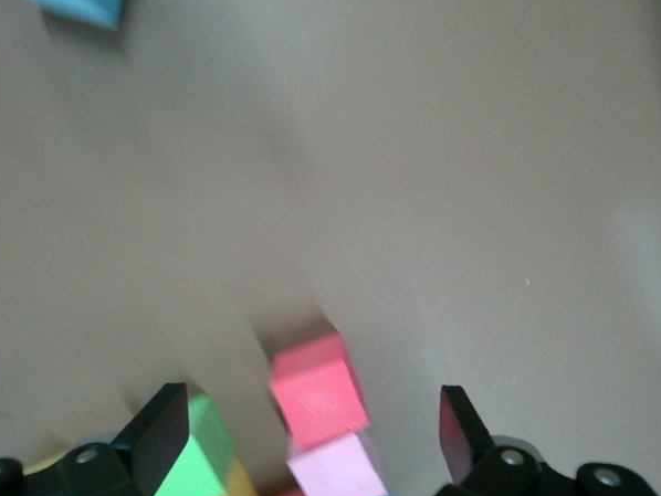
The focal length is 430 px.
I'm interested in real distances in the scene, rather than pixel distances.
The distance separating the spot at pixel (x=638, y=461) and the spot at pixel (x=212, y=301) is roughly 17.6 inches.
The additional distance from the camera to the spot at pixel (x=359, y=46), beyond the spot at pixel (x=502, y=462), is 9.9 inches.
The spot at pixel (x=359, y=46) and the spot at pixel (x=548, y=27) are 6.4 inches apart.
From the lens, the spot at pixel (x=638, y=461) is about 16.6 inches away.
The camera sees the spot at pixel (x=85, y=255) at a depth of 14.6 inches.
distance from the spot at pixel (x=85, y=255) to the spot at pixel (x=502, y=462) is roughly 14.6 inches
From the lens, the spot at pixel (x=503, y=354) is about 15.7 inches away.
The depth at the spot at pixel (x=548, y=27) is 14.0 inches.
